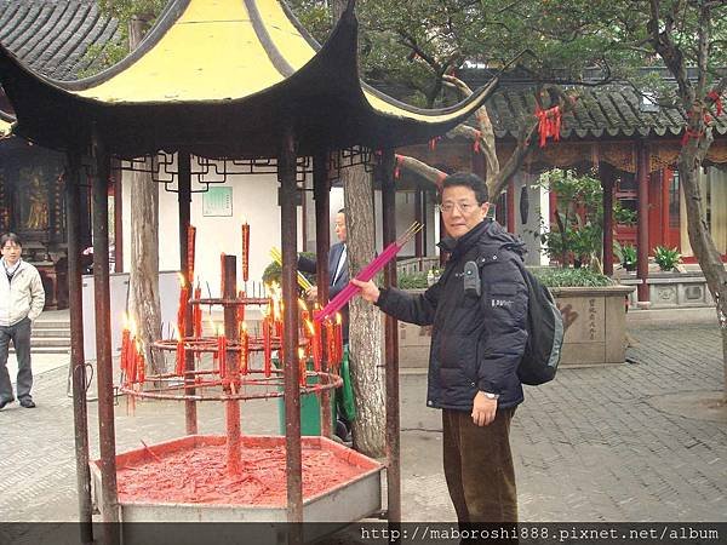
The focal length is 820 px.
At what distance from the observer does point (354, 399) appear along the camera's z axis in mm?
6500

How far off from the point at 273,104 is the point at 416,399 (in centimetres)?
565

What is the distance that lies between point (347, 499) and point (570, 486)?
2.09 m

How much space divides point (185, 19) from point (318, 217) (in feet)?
4.71

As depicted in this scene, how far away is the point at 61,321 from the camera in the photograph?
1409 centimetres

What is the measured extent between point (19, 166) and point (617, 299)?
39.1 ft

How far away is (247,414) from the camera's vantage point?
27.6ft

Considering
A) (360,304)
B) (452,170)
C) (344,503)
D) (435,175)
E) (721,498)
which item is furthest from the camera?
(452,170)

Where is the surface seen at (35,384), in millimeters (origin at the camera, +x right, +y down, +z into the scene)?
(-4132, 1413, 10352)

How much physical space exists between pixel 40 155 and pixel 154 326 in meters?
8.10

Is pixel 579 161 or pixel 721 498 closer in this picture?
pixel 721 498

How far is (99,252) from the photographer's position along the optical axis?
13.8 feet

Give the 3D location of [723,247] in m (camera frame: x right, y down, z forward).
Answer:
(9.26, -0.64, 21.09)

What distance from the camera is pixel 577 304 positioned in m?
10.7

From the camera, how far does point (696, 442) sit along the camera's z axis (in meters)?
6.84

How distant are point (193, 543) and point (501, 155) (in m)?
11.0

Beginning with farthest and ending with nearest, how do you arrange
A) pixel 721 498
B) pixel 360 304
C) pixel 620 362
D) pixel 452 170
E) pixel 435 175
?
pixel 452 170 → pixel 620 362 → pixel 435 175 → pixel 360 304 → pixel 721 498

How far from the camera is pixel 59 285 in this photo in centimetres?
1623

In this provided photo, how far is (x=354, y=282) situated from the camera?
169 inches

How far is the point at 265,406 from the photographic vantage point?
8.83m

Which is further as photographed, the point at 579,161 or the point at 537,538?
the point at 579,161

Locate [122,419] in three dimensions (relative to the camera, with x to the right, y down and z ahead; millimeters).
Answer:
(-2437, 1492, 8320)
